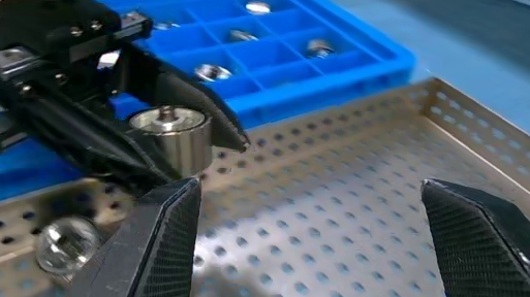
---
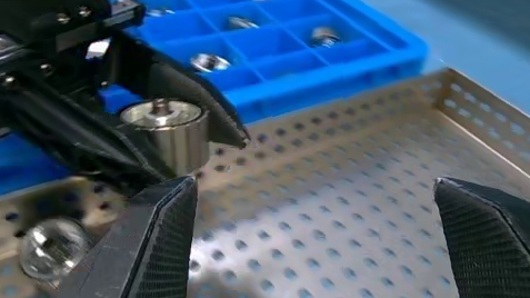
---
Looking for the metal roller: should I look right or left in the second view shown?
left

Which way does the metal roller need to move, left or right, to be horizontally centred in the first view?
right

